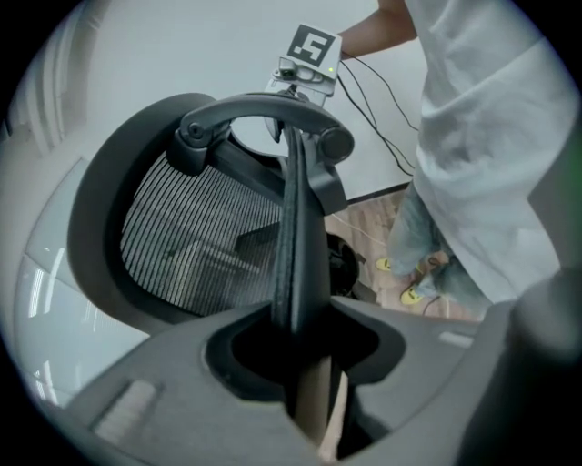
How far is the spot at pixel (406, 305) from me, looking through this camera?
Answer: 64.5 cm
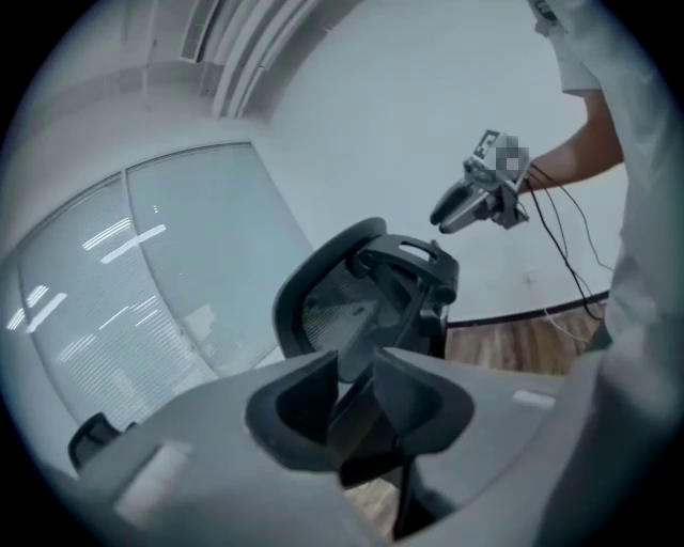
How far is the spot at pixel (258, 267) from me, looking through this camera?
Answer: 99.9 cm
